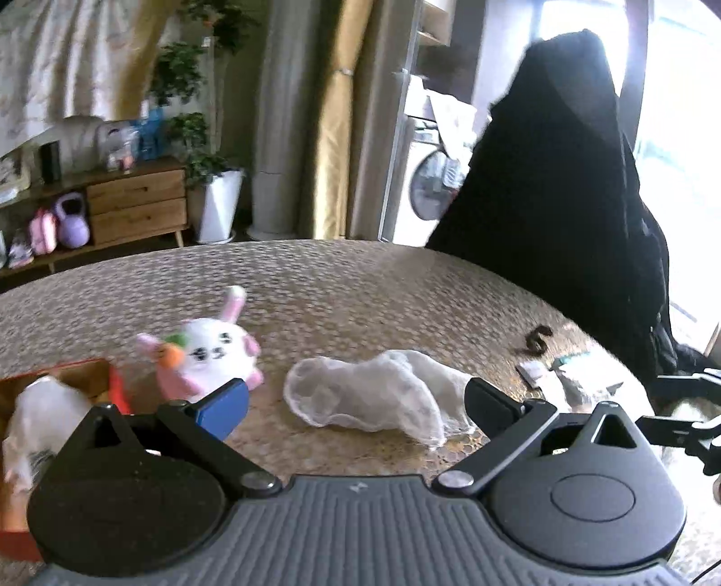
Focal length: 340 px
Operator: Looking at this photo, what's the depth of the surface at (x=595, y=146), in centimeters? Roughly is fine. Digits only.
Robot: 62
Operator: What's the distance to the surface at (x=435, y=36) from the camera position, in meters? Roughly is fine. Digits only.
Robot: 1.84
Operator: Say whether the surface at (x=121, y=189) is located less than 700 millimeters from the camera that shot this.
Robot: No.
